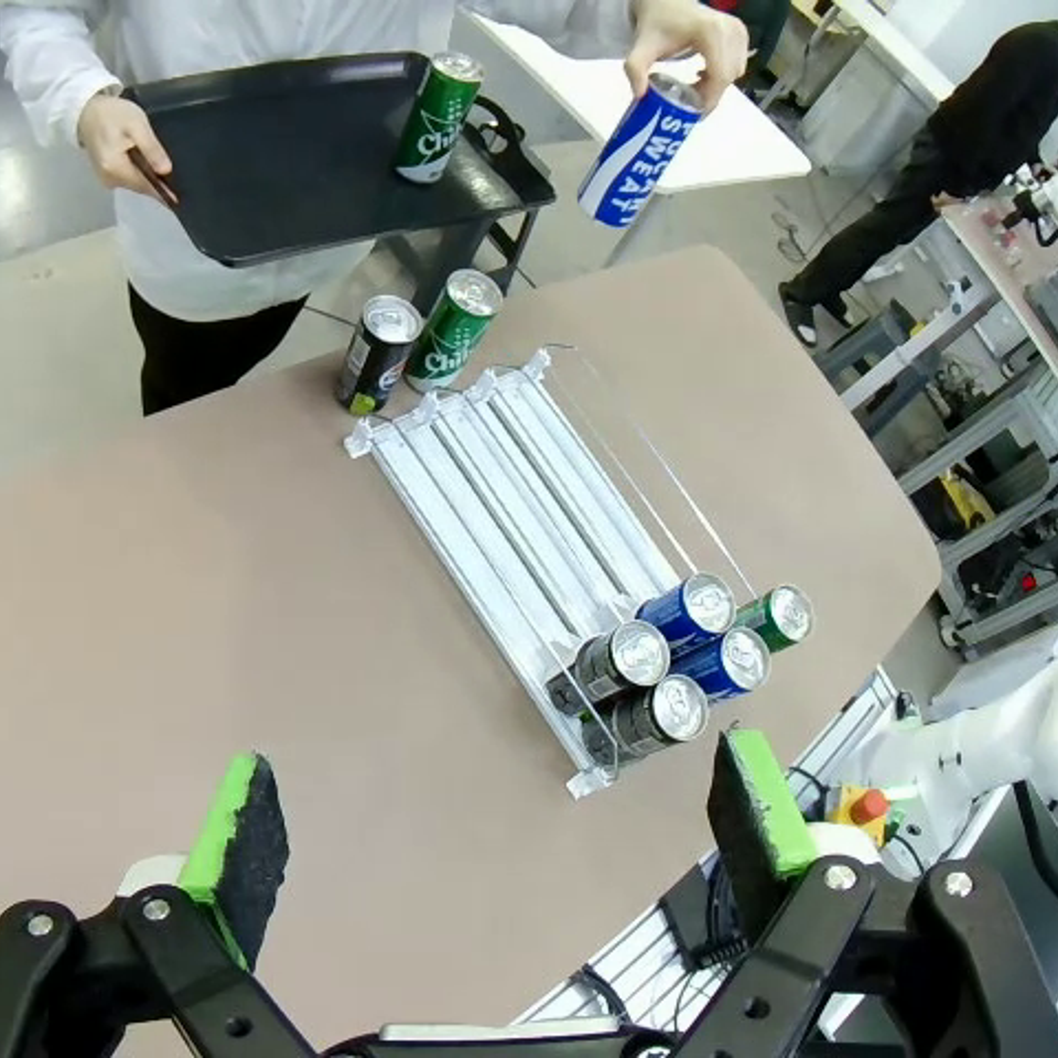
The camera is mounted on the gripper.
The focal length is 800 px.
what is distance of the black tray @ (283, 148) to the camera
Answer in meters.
About 0.670 meters
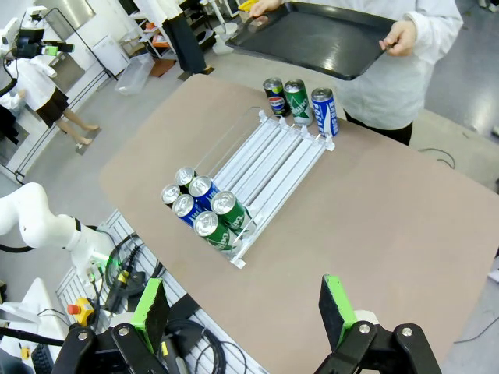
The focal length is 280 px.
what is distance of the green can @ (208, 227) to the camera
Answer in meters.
About 0.526 meters
